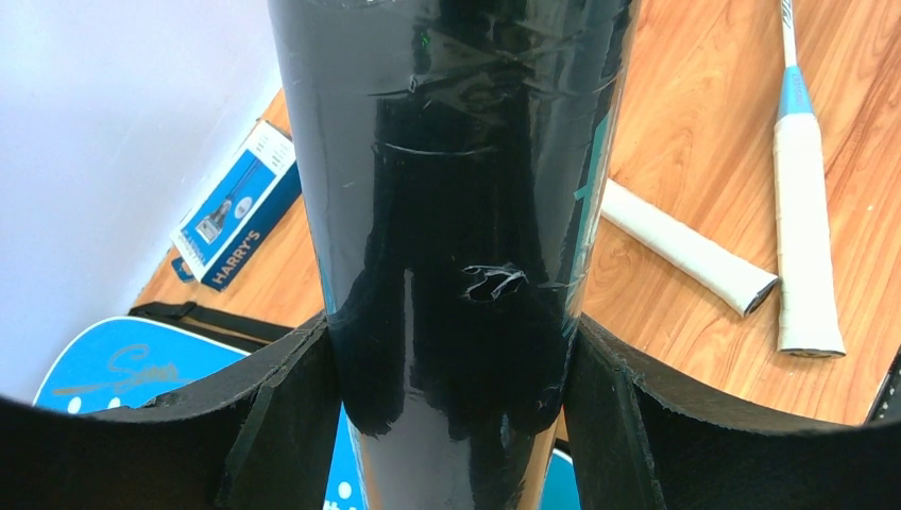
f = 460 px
Is the handle at column 809, row 318 leftward or rightward of the gripper? -> right
what's the forward distance to the handle at column 809, row 318 from the fingertips along the approach axis -> ~5.8 cm
